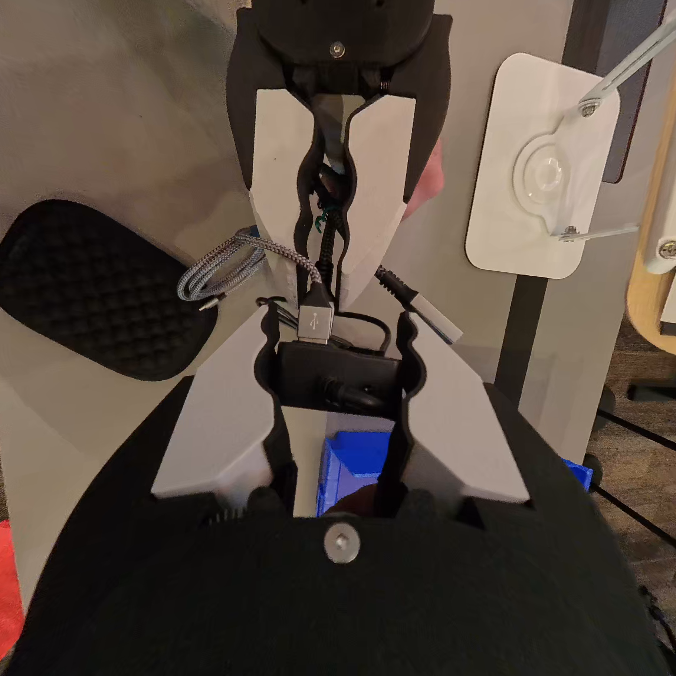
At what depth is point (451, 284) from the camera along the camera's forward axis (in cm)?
36.6

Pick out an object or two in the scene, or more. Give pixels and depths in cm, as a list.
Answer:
- hub (338, 371): 10.1 cm

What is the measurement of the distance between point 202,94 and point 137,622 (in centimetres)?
37.3

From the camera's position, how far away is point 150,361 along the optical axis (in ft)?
0.999

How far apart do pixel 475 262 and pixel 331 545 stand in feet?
1.234

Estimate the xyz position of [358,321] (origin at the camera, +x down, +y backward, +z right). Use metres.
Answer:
(-0.019, -0.355, 0.025)

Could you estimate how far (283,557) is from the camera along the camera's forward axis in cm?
4.8

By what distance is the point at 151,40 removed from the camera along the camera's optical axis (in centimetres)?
26.7

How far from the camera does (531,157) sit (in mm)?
340

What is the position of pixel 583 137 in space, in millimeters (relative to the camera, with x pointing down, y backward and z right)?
(-236, -351, 290)

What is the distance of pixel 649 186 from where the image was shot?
21.7cm

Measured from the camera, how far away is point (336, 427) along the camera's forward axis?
0.379 metres

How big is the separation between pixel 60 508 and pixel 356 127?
1.551ft

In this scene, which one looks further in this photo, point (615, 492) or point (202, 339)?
point (615, 492)

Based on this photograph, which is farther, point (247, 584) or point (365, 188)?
point (365, 188)

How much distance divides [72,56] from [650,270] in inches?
19.64

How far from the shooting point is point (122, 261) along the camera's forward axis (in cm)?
28.1

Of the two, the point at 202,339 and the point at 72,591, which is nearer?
the point at 72,591
